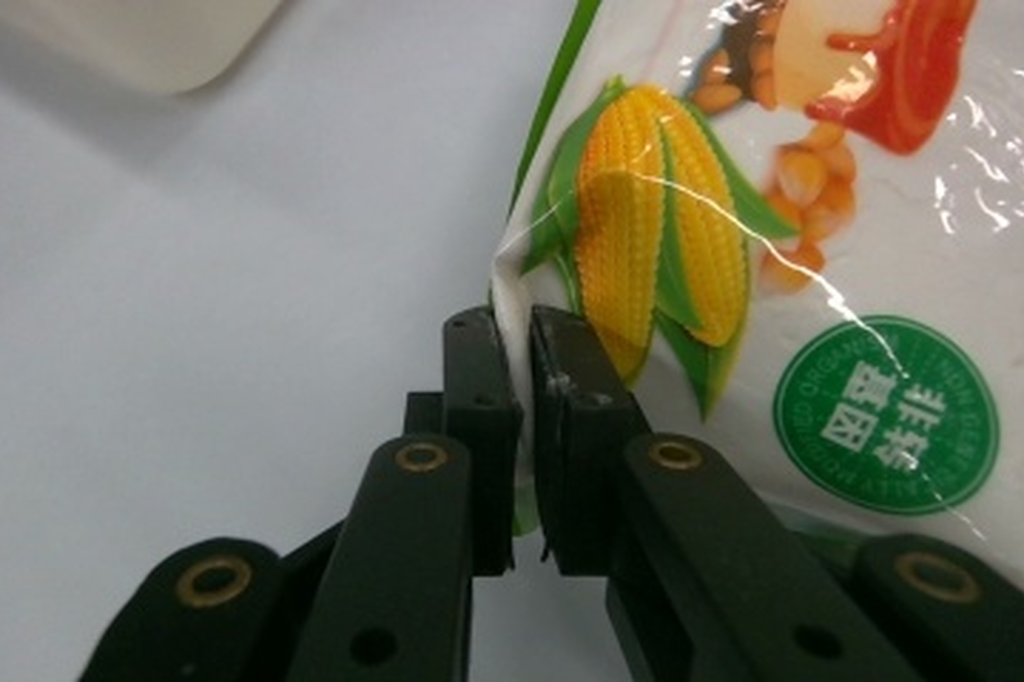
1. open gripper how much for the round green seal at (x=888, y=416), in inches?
1.2in.
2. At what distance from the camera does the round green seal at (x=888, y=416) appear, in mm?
85mm.
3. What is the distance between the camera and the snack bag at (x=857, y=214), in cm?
8.8cm.
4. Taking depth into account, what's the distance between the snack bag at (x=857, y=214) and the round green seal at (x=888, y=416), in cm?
2.9cm.
